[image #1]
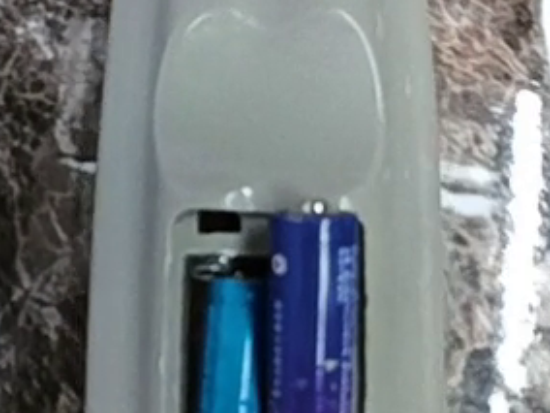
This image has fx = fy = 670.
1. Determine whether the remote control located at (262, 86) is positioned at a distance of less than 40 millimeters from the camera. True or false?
False
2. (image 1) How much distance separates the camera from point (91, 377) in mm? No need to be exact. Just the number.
84
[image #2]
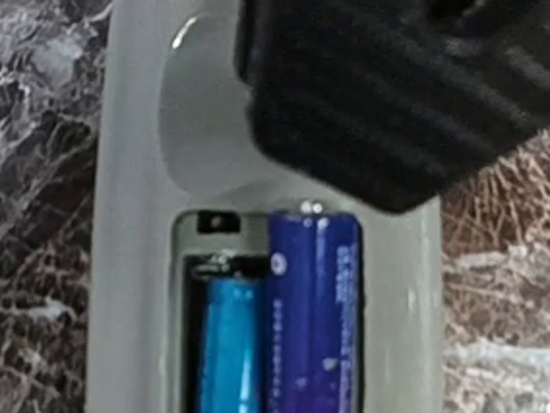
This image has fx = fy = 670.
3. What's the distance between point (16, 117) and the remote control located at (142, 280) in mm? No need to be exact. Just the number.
56
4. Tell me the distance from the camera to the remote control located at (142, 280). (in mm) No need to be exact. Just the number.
84
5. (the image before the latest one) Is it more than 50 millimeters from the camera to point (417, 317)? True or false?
True
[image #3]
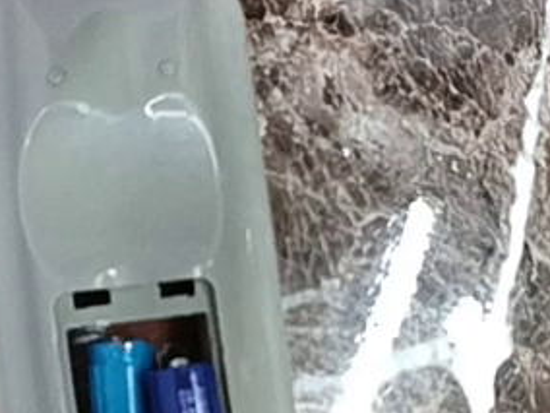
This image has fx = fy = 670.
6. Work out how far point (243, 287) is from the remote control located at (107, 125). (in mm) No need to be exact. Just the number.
32
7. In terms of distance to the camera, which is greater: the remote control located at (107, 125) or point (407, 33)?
point (407, 33)
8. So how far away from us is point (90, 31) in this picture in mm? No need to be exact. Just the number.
98
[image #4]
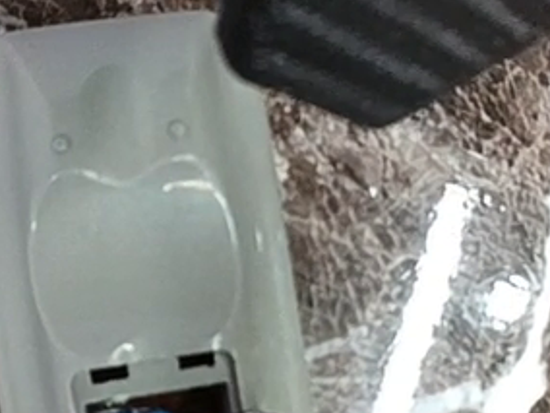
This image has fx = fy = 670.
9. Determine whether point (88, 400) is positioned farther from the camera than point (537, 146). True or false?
False
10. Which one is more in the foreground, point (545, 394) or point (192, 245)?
point (192, 245)
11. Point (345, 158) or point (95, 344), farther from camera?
point (345, 158)
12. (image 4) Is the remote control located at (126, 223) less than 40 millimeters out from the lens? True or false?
False
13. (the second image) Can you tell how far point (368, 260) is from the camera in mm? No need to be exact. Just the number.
86
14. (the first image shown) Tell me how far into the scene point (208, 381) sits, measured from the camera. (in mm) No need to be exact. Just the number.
81
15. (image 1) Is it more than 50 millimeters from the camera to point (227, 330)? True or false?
True
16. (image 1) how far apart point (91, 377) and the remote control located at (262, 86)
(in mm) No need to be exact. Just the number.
45
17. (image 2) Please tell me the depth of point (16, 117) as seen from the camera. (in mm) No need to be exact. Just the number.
121
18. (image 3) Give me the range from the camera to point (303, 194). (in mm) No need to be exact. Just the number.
129
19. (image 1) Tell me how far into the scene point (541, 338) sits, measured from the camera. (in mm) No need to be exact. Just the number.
102
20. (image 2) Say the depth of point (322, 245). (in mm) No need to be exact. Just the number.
83
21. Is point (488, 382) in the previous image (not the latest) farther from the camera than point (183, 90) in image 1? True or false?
True
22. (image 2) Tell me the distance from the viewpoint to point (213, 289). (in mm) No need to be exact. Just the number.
85
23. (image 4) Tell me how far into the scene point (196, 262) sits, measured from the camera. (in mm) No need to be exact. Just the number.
94
